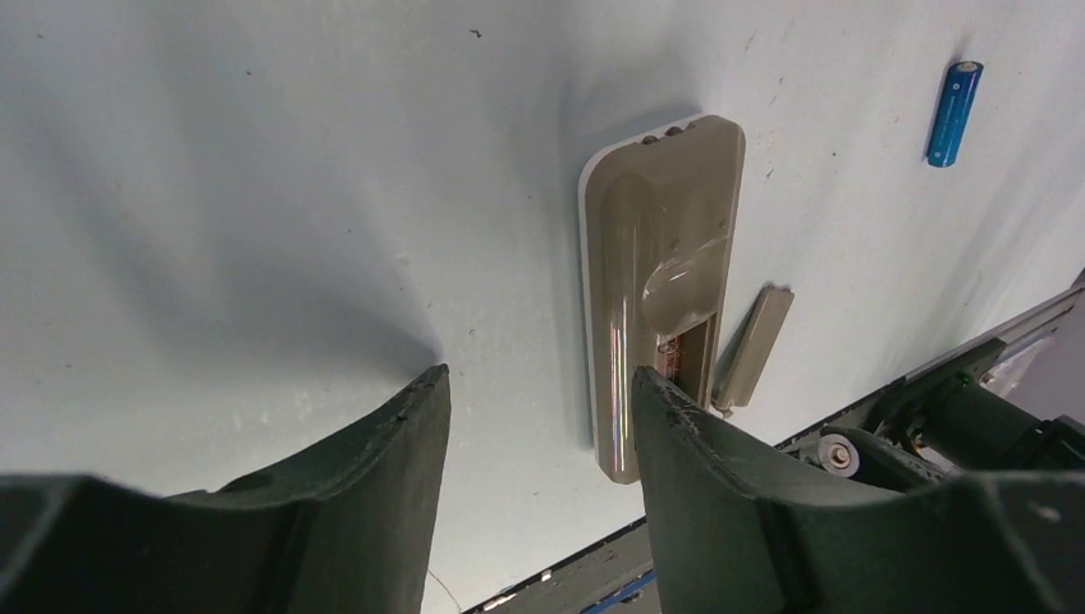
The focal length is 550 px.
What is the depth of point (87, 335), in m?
0.099
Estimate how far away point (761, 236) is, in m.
0.202
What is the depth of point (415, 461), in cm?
10.6
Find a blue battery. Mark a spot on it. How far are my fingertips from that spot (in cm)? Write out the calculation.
Where the fingertips would meet: at (540, 378), depth ≈ 14.9 cm
Blue battery: at (962, 76), depth ≈ 21.0 cm
Ahead = object depth − fingertip depth = 21.0 − 14.9 = 6.1 cm
Right of the fingertips ≈ 16.2 cm
Down from the fingertips ≈ -10.8 cm
Straight-line distance = √(ahead² + right² + down²) = √(6.1² + 16.2² + (-10.8)²) = 20.4 cm
